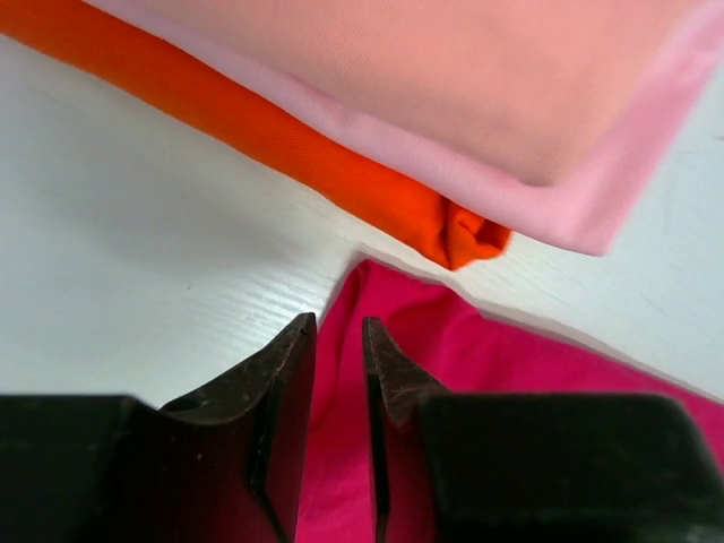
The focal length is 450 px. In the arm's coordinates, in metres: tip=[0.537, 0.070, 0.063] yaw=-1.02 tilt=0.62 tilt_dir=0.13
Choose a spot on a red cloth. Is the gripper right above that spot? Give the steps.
Red cloth: at (471, 351)
Going straight down, the gripper lands at: (317, 291)
Gap right in the picture ≈ 0.064 m
Gap up in the picture ≈ -0.028 m
Picture right, in the arm's axes = (cos(yaw), sin(yaw)) = (cos(-1.02), sin(-1.02)) = (0.523, -0.852)
Picture up, in the arm's axes = (-sin(yaw), cos(yaw)) = (0.852, 0.523)
Move = gap right × picture right + gap up × picture up = 0.064 × (0.523, -0.852) + (-0.028) × (0.852, 0.523) = (0.010, -0.069) m
Target = tip + move = (0.537, 0.070) + (0.010, -0.069) = (0.547, 0.001) m
Length of the move = √(0.010² + (-0.069)²) = 0.070 m
Lined up (within 0.02 m)? 0.070 ≥ 0.02, so no
